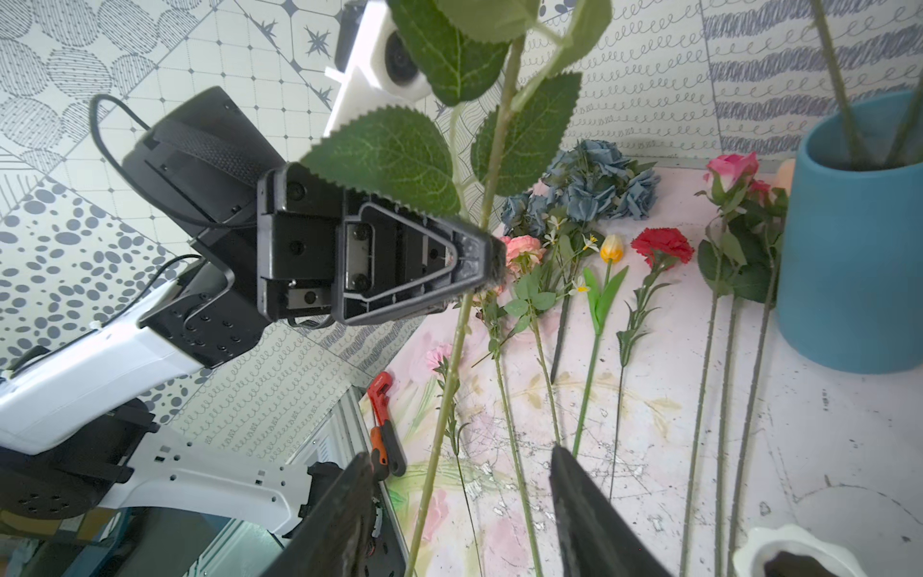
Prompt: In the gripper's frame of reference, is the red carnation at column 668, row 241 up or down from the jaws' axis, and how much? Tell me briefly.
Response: It's 55 millimetres down.

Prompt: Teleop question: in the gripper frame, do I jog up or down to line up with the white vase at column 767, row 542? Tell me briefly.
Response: Shift down.

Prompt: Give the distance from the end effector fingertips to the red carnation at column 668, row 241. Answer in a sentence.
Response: The straight-line distance between the gripper tips and the red carnation at column 668, row 241 is 436 millimetres.

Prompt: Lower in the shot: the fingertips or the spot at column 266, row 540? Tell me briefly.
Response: In the shot, the spot at column 266, row 540 appears lower than the fingertips.

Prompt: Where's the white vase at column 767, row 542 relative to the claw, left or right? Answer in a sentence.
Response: With the gripper as reference, the white vase at column 767, row 542 sits to the right.

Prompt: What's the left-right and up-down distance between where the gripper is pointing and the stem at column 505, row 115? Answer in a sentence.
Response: Relative to where the gripper currently aims, the stem at column 505, row 115 lies 15 millimetres to the right and 86 millimetres up.

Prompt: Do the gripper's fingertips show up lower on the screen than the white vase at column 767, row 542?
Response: No.

